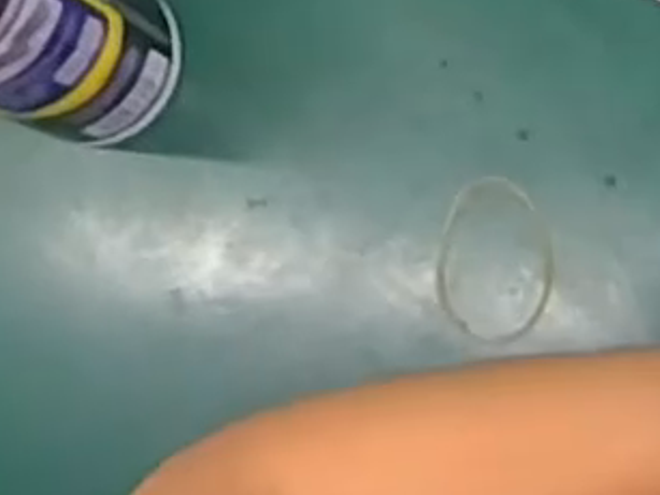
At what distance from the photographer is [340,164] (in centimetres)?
48.1

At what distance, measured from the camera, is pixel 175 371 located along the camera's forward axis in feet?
1.594

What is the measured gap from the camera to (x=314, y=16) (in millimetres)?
489

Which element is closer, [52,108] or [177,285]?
[52,108]

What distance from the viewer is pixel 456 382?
1.457 feet

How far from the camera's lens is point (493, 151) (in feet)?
1.526

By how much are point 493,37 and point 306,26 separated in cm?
6.9

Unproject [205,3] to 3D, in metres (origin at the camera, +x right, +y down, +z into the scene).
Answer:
(-0.045, -0.089, 0.497)

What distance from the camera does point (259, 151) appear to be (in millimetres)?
490

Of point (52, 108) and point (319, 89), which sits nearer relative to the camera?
point (52, 108)

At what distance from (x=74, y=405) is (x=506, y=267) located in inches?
6.38

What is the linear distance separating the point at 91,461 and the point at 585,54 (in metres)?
0.227

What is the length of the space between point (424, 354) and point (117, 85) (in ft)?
0.456

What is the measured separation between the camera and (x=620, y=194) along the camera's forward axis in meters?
0.453

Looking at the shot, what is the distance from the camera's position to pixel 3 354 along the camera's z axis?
0.501m

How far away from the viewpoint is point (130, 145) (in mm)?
498

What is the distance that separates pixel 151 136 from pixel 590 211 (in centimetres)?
16.2

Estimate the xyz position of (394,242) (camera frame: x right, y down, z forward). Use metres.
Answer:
(0.023, -0.002, 0.474)

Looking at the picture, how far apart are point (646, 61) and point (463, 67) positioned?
0.211 feet

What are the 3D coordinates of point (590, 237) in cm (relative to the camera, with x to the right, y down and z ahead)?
(9.0, -0.3, 45.5)
